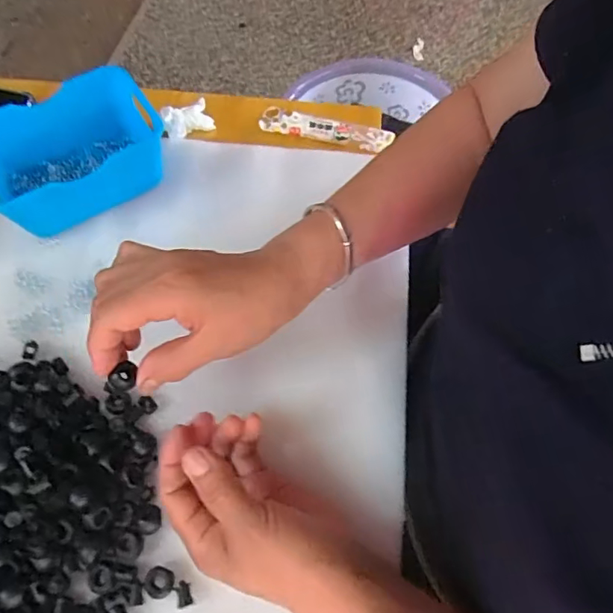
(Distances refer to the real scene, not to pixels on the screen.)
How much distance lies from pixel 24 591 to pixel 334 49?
1318mm

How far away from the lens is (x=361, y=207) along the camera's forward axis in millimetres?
345

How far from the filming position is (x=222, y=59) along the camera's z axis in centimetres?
125.5

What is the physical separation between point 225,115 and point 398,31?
3.355ft

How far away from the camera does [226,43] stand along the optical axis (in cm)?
127.8

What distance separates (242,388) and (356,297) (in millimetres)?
113

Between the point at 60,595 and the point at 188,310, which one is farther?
the point at 60,595

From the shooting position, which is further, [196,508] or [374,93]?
[374,93]

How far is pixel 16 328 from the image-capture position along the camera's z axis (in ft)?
1.286

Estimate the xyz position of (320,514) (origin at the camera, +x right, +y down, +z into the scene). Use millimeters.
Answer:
(9, 139, 345)

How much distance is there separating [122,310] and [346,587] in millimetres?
192

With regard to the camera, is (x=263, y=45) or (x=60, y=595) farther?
(x=263, y=45)

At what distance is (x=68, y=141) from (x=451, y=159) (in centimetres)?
33.9

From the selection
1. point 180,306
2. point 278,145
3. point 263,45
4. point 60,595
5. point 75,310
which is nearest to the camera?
point 180,306

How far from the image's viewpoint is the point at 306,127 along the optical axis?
0.496m

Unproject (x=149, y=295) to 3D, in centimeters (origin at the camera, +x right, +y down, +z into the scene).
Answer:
(-8.5, -0.6, 27.3)

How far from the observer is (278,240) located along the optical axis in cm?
32.6

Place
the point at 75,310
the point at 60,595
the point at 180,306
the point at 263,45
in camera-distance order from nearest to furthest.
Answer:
the point at 180,306 < the point at 60,595 < the point at 75,310 < the point at 263,45

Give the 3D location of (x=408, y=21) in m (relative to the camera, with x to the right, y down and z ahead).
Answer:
(0.277, -0.774, 1.342)

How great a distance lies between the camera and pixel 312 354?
38.9 cm

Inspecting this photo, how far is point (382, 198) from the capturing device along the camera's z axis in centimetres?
34.8

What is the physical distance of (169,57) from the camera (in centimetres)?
127.4

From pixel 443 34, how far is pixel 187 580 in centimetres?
140.6
